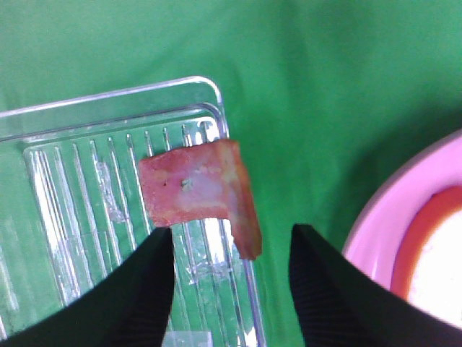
- Up or down in image to aim the gripper at the green cloth at (339, 88): up
- the green cloth at (339, 88) depth: 0.190 metres
- the green cloth at (339, 88) left or right of hand: right
